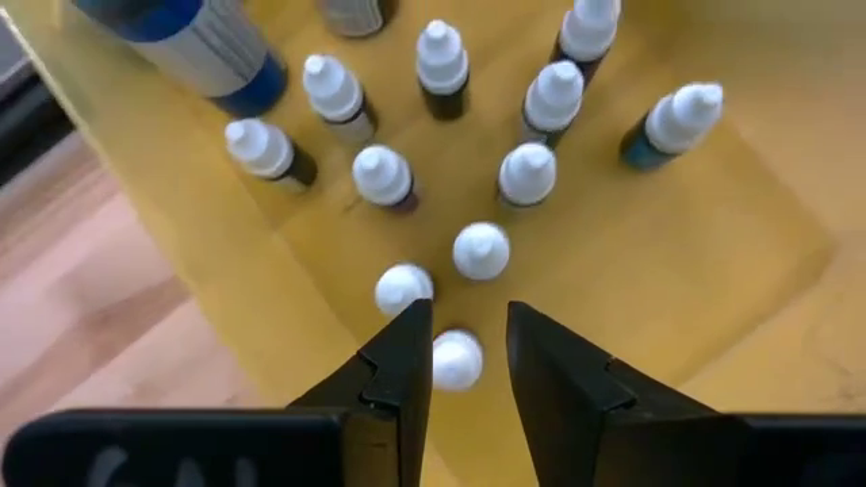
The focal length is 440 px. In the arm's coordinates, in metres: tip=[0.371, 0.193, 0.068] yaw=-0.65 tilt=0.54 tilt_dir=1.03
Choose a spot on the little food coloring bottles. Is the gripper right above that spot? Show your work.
Little food coloring bottles: pixel (481, 252)
Spot straight below the gripper: (474, 326)
Offset right in the picture ≈ 0.001 m
Offset up in the picture ≈ 0.021 m
Picture right, in the arm's axes = (cos(yaw), sin(yaw)) = (cos(-0.65), sin(-0.65)) = (0.796, -0.605)
Picture up, in the arm's axes = (-sin(yaw), cos(yaw)) = (0.605, 0.796)
Move = offset right × picture right + offset up × picture up = 0.001 × (0.796, -0.605) + 0.021 × (0.605, 0.796) = (0.014, 0.016) m
Goal = tip + move = (0.371, 0.193) + (0.014, 0.016) = (0.385, 0.209) m
Distance to move = √(0.014² + 0.016²) = 0.021 m
Lined up (within 0.02 m)? 0.021 ≥ 0.02, so no
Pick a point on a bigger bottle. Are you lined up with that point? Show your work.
Bigger bottle: pixel (203, 48)
Spot straight below the gripper: (474, 326)
Offset right in the picture ≈ -0.084 m
Offset up in the picture ≈ 0.086 m
Picture right, in the arm's axes = (cos(yaw), sin(yaw)) = (cos(-0.65), sin(-0.65)) = (0.796, -0.605)
Picture up, in the arm's axes = (-sin(yaw), cos(yaw)) = (0.605, 0.796)
Move = offset right × picture right + offset up × picture up = -0.084 × (0.796, -0.605) + 0.086 × (0.605, 0.796) = (-0.015, 0.119) m
Goal = tip + move = (0.371, 0.193) + (-0.015, 0.119) = (0.356, 0.312) m
Distance to move = √((-0.015)² + 0.119²) = 0.120 m
Lined up (within 0.02 m)? 0.120 ≥ 0.02, so no
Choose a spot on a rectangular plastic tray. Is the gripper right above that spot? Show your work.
Rectangular plastic tray: pixel (705, 271)
Spot straight below the gripper: (474, 326)
Offset right in the picture ≈ 0.086 m
Offset up in the picture ≈ 0.019 m
Picture right, in the arm's axes = (cos(yaw), sin(yaw)) = (cos(-0.65), sin(-0.65)) = (0.796, -0.605)
Picture up, in the arm's axes = (-sin(yaw), cos(yaw)) = (0.605, 0.796)
Move = offset right × picture right + offset up × picture up = 0.086 × (0.796, -0.605) + 0.019 × (0.605, 0.796) = (0.080, -0.037) m
Goal = tip + move = (0.371, 0.193) + (0.080, -0.037) = (0.451, 0.156) m
Distance to move = √(0.080² + (-0.037)²) = 0.088 m
Lined up (within 0.02 m)? 0.088 ≥ 0.02, so no
